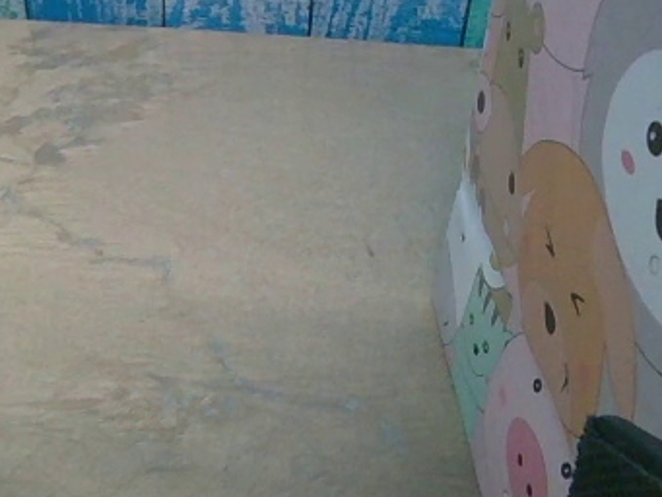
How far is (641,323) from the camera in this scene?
141 mm

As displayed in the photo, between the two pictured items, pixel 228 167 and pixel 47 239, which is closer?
pixel 47 239

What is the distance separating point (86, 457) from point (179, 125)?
19.4 centimetres

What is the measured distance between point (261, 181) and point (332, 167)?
0.116 ft

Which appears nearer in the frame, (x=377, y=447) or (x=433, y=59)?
(x=377, y=447)

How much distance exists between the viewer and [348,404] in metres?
0.25

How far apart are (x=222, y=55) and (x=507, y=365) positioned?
290mm

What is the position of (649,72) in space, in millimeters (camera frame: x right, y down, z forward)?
(54, -30, 136)

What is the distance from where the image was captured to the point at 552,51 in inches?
6.95

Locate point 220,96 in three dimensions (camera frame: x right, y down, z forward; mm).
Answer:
(-59, -82, 400)

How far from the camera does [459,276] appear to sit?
0.26m

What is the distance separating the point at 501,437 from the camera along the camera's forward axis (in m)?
0.21

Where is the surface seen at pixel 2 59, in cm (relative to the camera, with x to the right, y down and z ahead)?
(-19.1, -11.0, 41.5)

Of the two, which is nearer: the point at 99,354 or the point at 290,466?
the point at 290,466

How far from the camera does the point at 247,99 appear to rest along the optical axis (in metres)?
0.40

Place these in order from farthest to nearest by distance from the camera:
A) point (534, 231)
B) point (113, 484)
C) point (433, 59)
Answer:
point (433, 59), point (113, 484), point (534, 231)

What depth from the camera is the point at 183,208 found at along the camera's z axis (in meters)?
0.32

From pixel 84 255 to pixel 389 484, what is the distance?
5.78 inches

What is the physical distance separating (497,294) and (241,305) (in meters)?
0.10

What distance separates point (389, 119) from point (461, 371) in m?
0.17

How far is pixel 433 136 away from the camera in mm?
383

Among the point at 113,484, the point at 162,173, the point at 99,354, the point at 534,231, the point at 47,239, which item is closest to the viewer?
the point at 534,231

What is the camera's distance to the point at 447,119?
39.7cm
